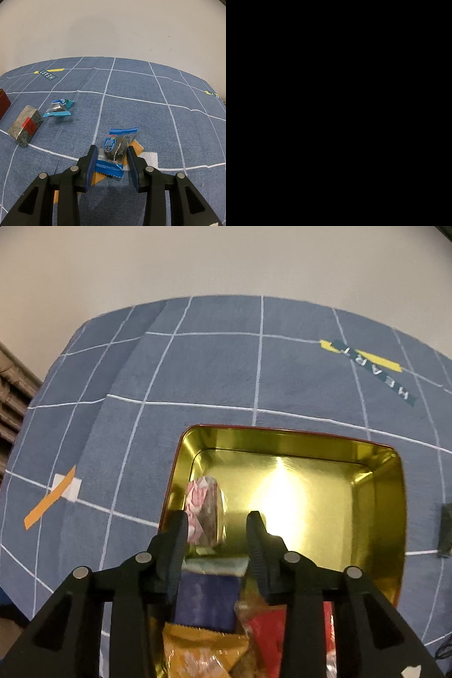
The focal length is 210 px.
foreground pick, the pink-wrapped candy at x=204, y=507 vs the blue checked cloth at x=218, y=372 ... pink-wrapped candy
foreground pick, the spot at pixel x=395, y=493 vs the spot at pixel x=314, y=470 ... spot at pixel x=395, y=493
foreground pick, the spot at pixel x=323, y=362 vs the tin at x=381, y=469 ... tin at x=381, y=469
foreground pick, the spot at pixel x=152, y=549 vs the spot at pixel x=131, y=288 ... spot at pixel x=152, y=549
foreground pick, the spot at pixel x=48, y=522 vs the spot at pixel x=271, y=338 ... spot at pixel x=48, y=522
